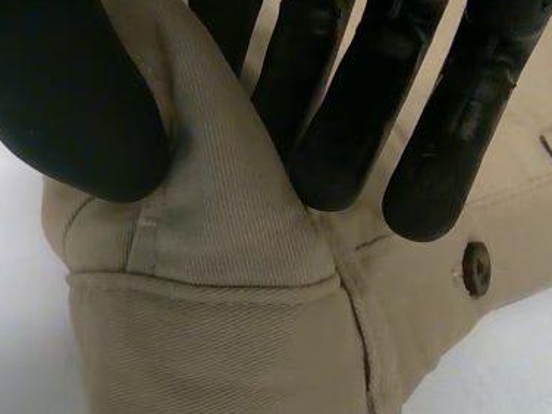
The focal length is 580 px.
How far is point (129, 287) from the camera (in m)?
0.113
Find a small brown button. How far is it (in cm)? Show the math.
Position in the image: (476, 267)
Opposite edges: (476, 241), (476, 298)
Span in pixels = 298 - 241 = 57 px
Actual span ≈ 2.1 cm
Depth = focal length * actual span / span in pixels = 580 * 2.1 / 57 = 21.4 cm
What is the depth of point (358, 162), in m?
0.119
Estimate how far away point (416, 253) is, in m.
0.190
